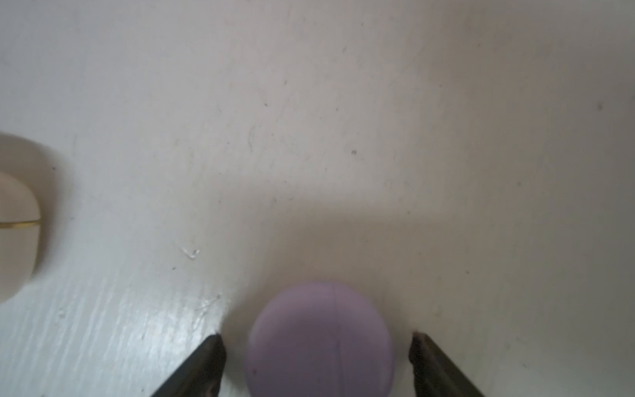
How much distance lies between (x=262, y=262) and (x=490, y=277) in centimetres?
8.7

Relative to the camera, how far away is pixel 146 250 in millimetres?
94

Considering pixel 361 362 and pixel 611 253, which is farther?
pixel 611 253

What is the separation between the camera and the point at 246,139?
95 millimetres

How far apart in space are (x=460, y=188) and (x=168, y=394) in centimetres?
11.0

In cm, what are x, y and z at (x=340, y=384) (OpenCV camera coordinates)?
(0.7, 5.3, 7.9)

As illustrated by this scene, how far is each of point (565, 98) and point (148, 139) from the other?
15.8cm

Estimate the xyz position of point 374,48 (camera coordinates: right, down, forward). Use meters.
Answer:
(0.021, -0.053, 0.098)

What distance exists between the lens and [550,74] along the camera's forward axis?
10.1 cm

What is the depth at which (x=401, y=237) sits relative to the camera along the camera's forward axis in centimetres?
9.9

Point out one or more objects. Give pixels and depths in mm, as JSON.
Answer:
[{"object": "round lavender charging case", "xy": [318, 362], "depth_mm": 79}]

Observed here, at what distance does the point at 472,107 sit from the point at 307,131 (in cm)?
6.4

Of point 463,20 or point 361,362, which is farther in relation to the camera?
point 463,20

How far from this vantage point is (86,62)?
9.3 centimetres

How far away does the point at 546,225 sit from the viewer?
0.100 meters

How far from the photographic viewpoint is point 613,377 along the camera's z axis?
10.1 cm

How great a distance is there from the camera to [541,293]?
101 millimetres

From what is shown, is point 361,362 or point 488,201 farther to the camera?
point 488,201
